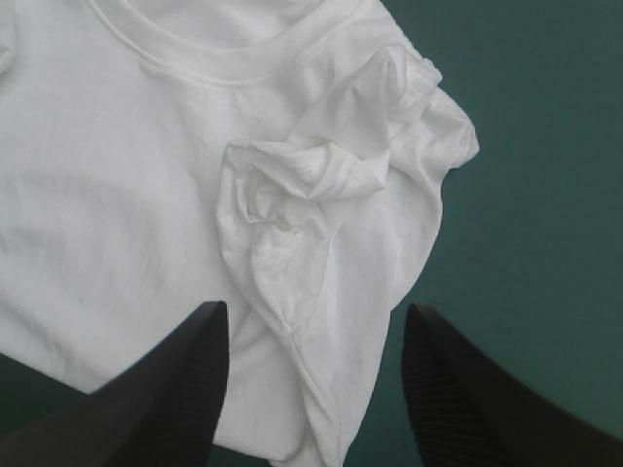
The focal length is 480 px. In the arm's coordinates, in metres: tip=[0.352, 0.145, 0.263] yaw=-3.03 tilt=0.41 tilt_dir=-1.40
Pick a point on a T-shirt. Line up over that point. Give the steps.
T-shirt: pixel (249, 155)
Spot straight below the gripper: (318, 275)
Gap right in the image ≈ -0.041 m
Gap up in the image ≈ 0.072 m
Image right, in the arm's axes = (cos(yaw), sin(yaw)) = (cos(-3.03), sin(-3.03)) = (-0.994, -0.111)
Image up, in the arm's axes = (-sin(yaw), cos(yaw)) = (0.111, -0.994)
Move = gap right · image right + gap up · image up = -0.041 · (-0.994, -0.111) + 0.072 · (0.111, -0.994) = (0.049, -0.067) m
New position = tip + move = (0.352, 0.145) + (0.049, -0.067) = (0.401, 0.078) m
Distance to move = √(0.049² + (-0.067)²) = 0.083 m
Lined up to begin with (within 0.02 m)? 0.083 ≥ 0.02, so no
